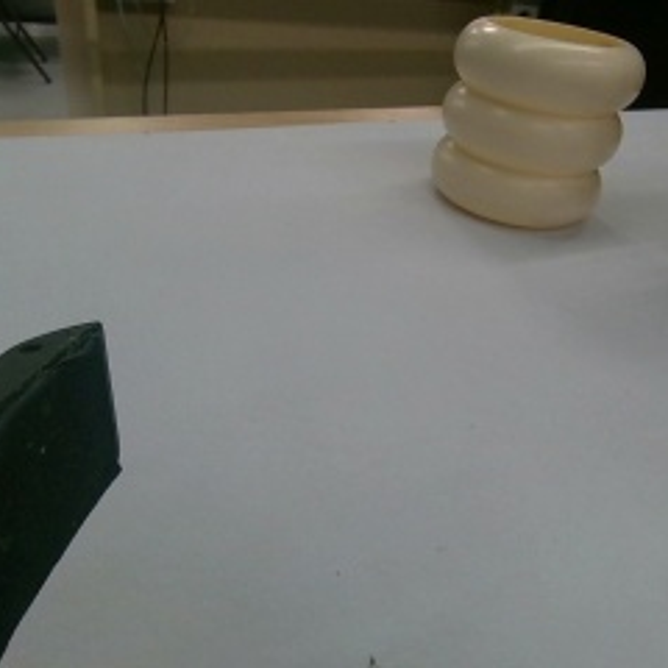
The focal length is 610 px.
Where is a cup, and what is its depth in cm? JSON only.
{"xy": [549, 76], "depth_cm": 29.9}
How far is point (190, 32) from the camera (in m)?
1.460
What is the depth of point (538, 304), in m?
0.285
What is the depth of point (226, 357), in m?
0.224
